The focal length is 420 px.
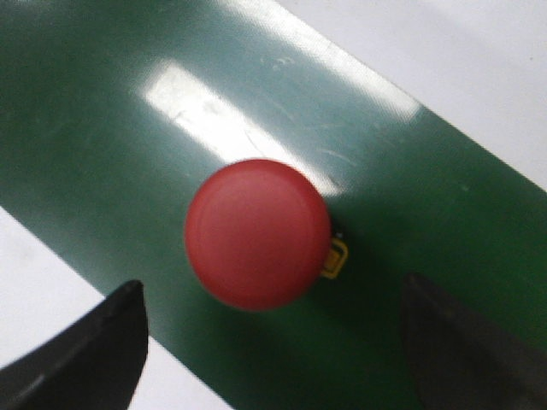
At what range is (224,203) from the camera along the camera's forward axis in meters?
0.113

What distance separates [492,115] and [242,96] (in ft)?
0.473

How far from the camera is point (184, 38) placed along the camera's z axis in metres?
0.190

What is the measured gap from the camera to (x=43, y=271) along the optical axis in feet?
0.878

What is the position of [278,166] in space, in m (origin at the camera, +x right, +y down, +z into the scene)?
(0.002, -0.008, 0.116)

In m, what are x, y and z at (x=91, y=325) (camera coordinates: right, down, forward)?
(-0.037, 0.027, 0.088)

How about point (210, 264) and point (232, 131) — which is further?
point (232, 131)

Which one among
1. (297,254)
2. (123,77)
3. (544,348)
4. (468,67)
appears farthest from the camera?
(468,67)

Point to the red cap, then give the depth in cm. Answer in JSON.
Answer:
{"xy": [256, 232], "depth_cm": 11.1}

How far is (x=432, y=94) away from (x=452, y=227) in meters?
0.098

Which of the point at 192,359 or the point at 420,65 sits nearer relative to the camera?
the point at 192,359

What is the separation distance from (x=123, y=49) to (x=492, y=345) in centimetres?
18.4

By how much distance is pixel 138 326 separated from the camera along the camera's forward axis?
0.344ft

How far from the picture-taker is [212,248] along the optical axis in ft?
0.371

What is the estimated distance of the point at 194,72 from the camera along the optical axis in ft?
0.619

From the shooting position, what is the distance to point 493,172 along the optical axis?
17.1cm

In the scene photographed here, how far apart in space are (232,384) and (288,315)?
38 mm

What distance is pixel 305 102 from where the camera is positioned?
0.596ft
